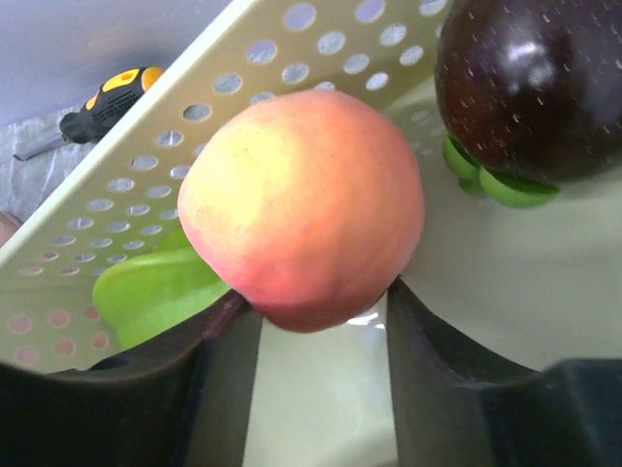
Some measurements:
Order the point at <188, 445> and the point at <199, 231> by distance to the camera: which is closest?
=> point at <188, 445>
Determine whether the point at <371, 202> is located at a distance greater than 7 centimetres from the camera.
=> yes
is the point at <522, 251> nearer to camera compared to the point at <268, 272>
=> no
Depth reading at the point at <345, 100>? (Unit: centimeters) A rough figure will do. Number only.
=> 11
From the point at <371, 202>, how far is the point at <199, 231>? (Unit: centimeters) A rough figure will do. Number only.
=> 4
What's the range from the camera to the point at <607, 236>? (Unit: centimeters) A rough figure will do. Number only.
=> 13
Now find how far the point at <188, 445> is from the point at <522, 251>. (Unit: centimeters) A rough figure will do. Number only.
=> 12
